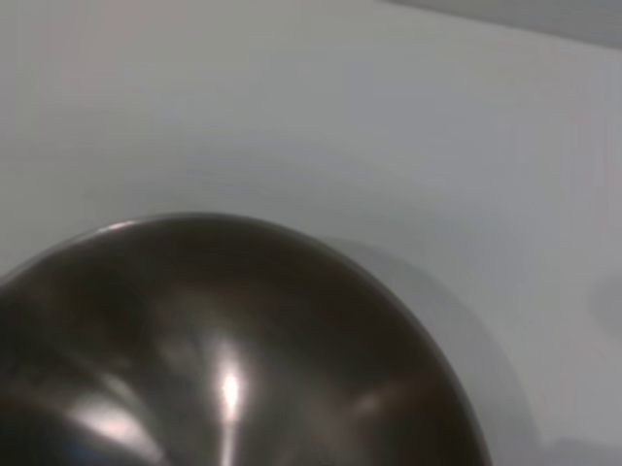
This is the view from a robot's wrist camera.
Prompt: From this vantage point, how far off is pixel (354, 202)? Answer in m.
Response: 0.314 meters

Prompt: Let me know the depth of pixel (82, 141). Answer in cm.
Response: 34.4 centimeters

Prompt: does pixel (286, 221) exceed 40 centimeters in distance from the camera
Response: no

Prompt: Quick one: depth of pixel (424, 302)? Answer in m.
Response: 0.291 meters

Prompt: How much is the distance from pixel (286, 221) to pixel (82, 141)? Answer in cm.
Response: 13.3 centimeters

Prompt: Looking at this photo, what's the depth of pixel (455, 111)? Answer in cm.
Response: 33.5 centimeters

